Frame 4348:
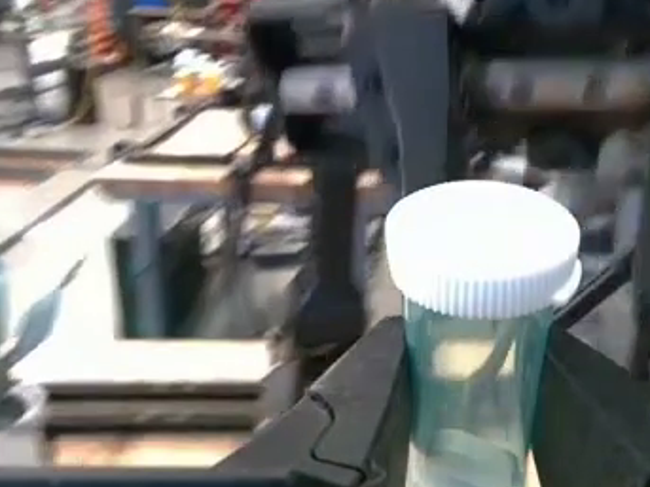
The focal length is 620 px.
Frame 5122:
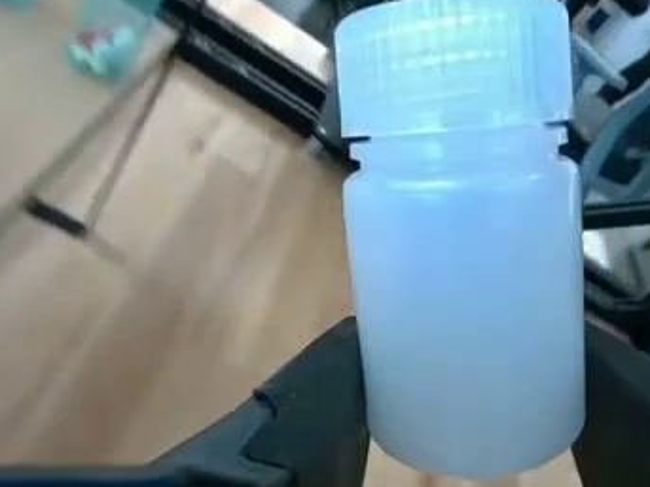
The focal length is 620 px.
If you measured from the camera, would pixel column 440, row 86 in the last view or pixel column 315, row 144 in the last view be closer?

Looks like pixel column 440, row 86 in the last view.

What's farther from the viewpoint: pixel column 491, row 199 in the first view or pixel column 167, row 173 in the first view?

Pixel column 167, row 173 in the first view, it's more distant.

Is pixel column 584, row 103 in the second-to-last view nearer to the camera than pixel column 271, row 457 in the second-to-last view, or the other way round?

Pixel column 271, row 457 in the second-to-last view.

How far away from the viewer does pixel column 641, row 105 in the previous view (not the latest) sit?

Around 15.6 centimeters.

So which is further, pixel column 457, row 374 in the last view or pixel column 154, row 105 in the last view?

Pixel column 154, row 105 in the last view sits farther back.

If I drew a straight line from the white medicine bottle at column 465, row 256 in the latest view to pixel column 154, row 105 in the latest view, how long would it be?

I get 45.5 centimeters.

